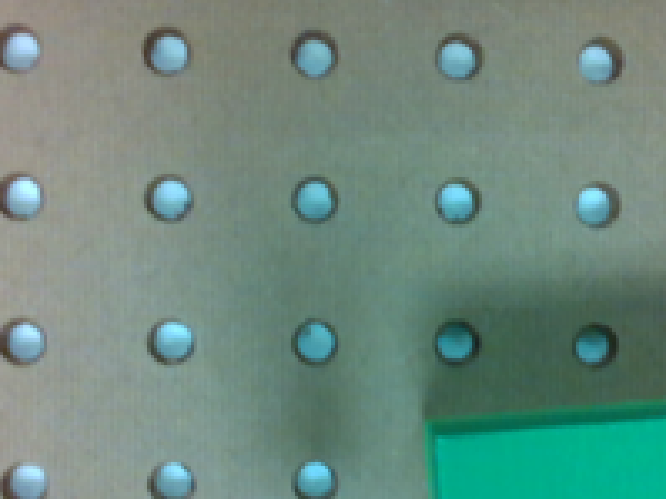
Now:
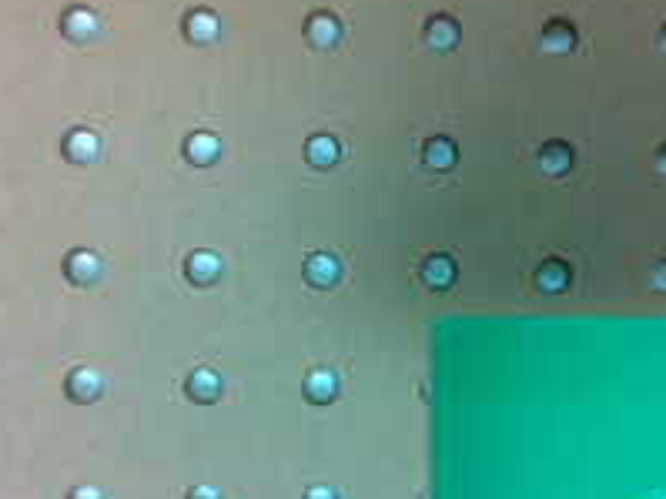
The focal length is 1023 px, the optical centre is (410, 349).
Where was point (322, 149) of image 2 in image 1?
[316, 197]
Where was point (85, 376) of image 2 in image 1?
[28, 475]
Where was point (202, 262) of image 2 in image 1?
[170, 335]
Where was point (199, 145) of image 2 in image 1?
[165, 195]
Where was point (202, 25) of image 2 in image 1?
[169, 50]
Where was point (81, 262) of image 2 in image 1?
[22, 337]
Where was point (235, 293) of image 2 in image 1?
[211, 371]
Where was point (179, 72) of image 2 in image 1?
[140, 106]
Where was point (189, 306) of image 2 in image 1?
[154, 388]
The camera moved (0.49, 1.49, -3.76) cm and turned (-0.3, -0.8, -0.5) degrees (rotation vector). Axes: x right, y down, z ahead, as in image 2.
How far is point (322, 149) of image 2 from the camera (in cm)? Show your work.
In image 1: (316, 197)
Lens distortion: small
Without the rotation = (316, 197) rotated by (0.3, 0.8, 0.5) degrees = (332, 191)
Parallax in y = 191 − 149 = 42 px
Pixels from centre = 191 − 349 = -158 px
Depth = (focal length × move down − pixels from centre × move ahead) ÷ parallax = (1023 × 1.49 − (-158) × (-3.76)) ÷ 42 = (1524.27 − 594.08) ÷ 42 = 930.19 ÷ 42 = 22.1 cm
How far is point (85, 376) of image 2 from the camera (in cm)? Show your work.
In image 1: (28, 475)
Lens distortion: small
Without the rotation = (28, 475) rotated by (0.3, 0.8, 0.5) degrees = (43, 466)
Parallax in y = 466 − 376 = 90 px
Pixels from centre = 466 − 349 = 117 px
Depth = (focal length × move down − pixels from centre × move ahead) ÷ parallax = (1023 × 1.49 − 117 × (-3.76)) ÷ 90 = (1524.27 − (-439.92)) ÷ 90 = 1964.19 ÷ 90 = 21.8 cm
